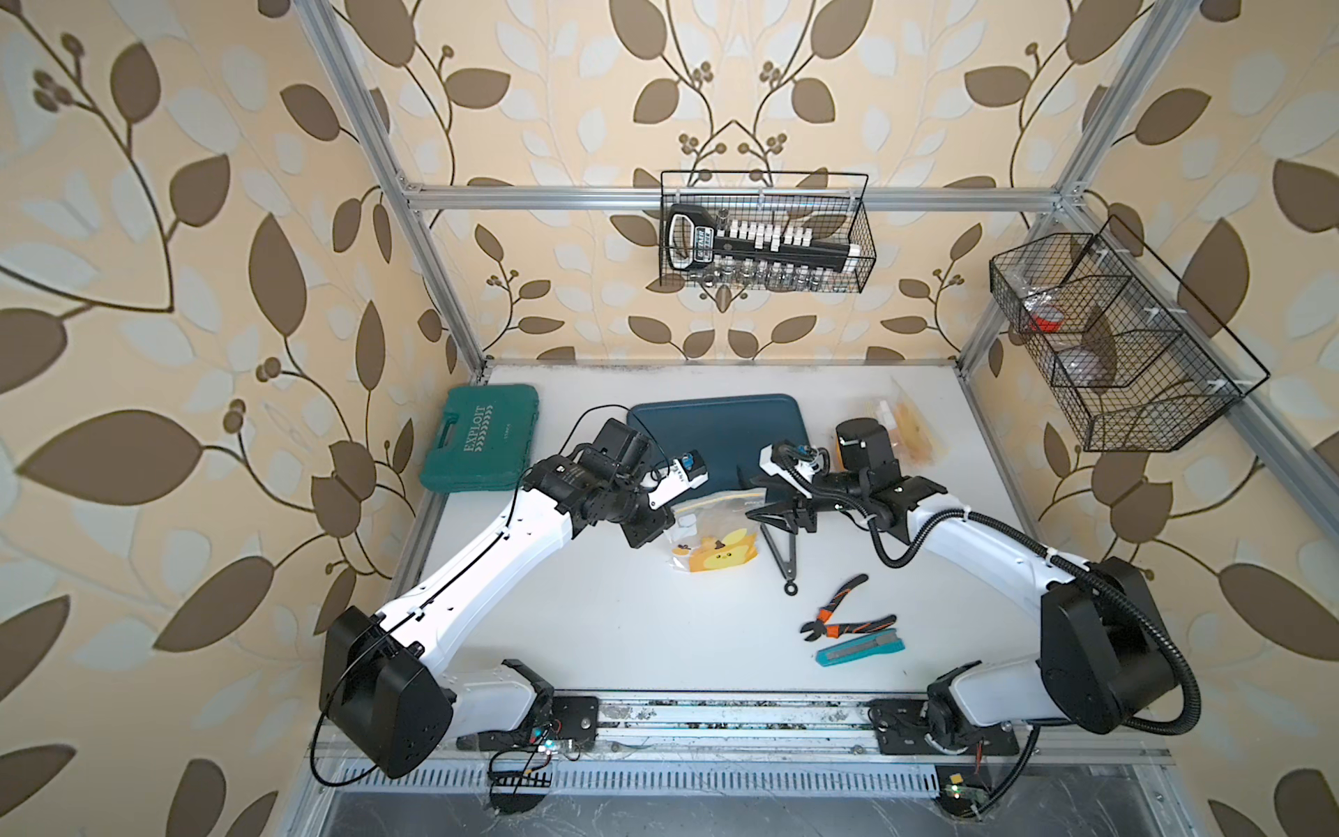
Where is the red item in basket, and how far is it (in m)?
(1049, 327), 0.833 m
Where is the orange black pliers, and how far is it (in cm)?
(823, 627), 83.7 cm
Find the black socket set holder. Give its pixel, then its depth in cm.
(694, 239), 86.0 cm
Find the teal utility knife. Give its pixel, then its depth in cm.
(890, 642), 81.4 cm
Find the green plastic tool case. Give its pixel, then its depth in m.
(482, 445), 1.022 m
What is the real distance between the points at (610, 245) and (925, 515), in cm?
75.8
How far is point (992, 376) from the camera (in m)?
1.185
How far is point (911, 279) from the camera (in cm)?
108.7
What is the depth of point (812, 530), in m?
0.745
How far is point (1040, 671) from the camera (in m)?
0.476
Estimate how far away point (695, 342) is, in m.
1.230
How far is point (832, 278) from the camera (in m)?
0.884
